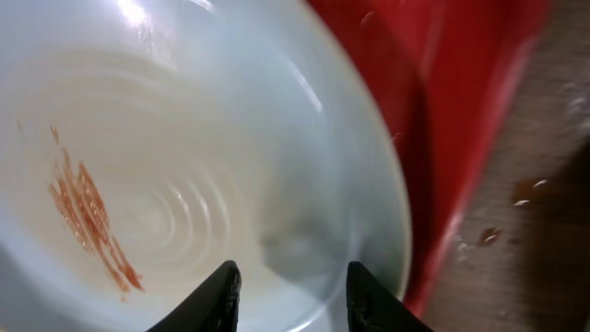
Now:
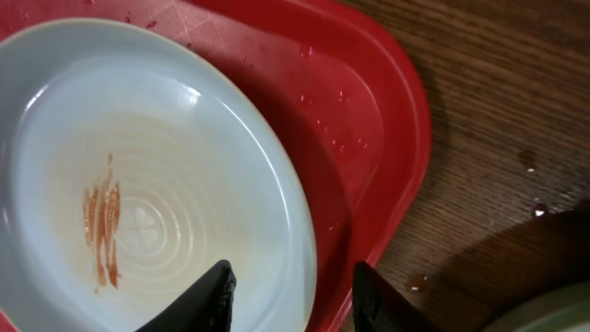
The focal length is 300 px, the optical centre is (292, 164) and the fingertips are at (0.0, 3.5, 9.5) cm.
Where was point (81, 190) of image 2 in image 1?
[46, 189]
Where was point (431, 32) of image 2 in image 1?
out of view
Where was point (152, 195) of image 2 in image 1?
[134, 170]
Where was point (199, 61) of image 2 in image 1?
out of view
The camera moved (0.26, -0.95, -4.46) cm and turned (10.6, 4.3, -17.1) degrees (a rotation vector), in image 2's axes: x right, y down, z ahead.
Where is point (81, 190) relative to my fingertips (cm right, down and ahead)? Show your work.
In image 1: (46, 189)
Lens distortion: small
Without the rotation = (46, 189) rotated by (-10.6, -4.3, 17.1) degrees = (-1, 165)
Disparity in x = -1 − 81 = -82 px
Pixels from centre = -1 − 292 = -293 px
Depth = (focal length × move right − pixels from centre × move ahead) / disparity = (300 × 0.26 − (-293) × (-4.46)) / (-82) = (78 − 1306.78) / (-82) = -1228.78 / (-82) = 15.0 cm
Right of the camera = (x − centre x) × depth / focal length = (81 − 292) × 15.0 / 300 = -10.6 cm
Down from the camera = (y − centre y) × depth / focal length = (190 − 164) × 15.0 / 300 = 1.3 cm
From the fingertips = (right, down, depth) − fingertips = (-10.6, 1.3, 15.0) − (0.0, 3.5, 9.5) = (-10.6, -2.2, 5.5) cm
Between the fingers? no
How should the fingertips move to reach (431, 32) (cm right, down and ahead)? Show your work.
In image 1: out of view, so can't triangulate
Depth ≈ 10.8 cm
Right of the camera = (x − centre x) × depth / focal length = (431 − 292) × 10.8 / 300 = 5.0 cm
Down from the camera = (y − centre y) × depth / focal length = (32 − 164) × 10.8 / 300 = -4.8 cm
From the fingertips = (right, down, depth) − fingertips = (5.0, -4.8, 10.8) − (0.0, 3.5, 9.5) = (5.0, -8.3, 1.3) cm
Between the fingers? no
